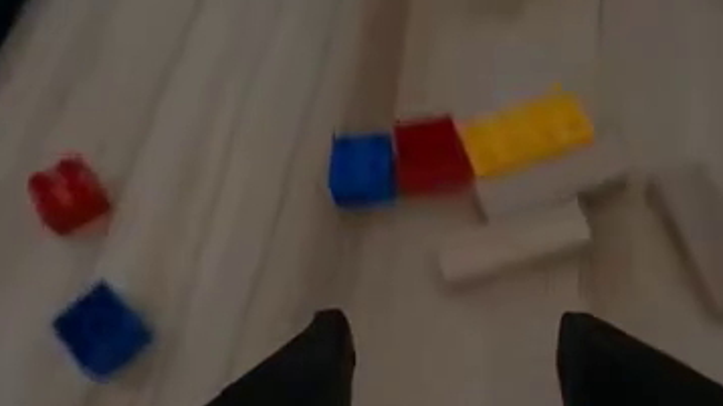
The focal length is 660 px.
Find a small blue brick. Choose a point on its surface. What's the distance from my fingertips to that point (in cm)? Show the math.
Where the fingertips would meet: at (464, 348), depth ≈ 11.0 cm
Small blue brick: at (106, 336), depth ≈ 30.0 cm
Ahead = object depth - fingertip depth = 30.0 - 11.0 = 19.0 cm
Right of the fingertips ≈ -14.8 cm
Down from the fingertips ≈ 2.8 cm
Distance = sqrt(ahead^2 + right^2 + down^2) = sqrt(19.0^2 + (-14.8)^2 + 2.8^2) = 24.2 cm
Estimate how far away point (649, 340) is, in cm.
29.5
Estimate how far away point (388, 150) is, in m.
0.334
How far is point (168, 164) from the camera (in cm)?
37.1
